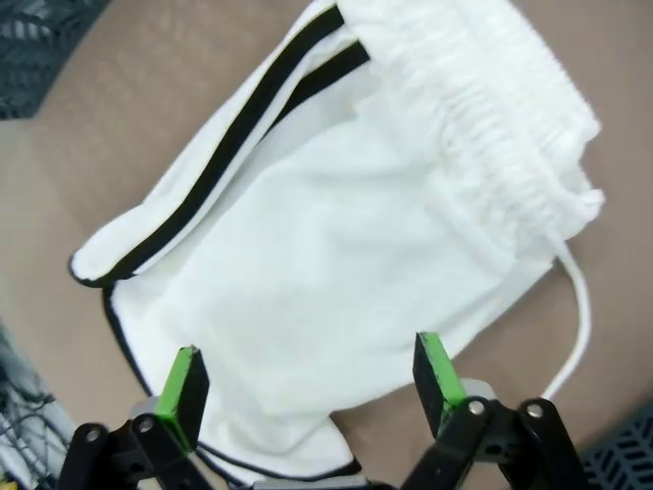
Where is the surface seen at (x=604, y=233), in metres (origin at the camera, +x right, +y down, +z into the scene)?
(0.148, -0.011, 0.159)

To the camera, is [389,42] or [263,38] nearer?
[389,42]

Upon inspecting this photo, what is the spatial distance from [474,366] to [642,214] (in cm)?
13.1

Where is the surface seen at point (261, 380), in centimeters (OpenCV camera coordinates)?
(-3.4, 6.6, 18.4)

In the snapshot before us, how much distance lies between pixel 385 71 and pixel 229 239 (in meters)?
0.103

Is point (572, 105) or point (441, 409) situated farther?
point (572, 105)

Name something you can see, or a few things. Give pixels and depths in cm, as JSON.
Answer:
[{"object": "white cloth", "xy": [337, 256], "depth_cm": 16.4}]

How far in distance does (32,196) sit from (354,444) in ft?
0.989

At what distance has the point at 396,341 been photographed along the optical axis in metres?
0.172

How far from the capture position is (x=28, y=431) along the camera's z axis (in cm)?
53.4

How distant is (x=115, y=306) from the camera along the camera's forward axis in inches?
8.06

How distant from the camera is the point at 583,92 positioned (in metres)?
0.146

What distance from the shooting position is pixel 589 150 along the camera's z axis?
0.500 feet

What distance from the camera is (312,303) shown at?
6.75 inches

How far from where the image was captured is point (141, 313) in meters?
0.196

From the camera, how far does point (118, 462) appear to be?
80 mm

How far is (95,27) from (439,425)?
0.982 feet

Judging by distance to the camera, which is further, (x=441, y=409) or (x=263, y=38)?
(x=263, y=38)
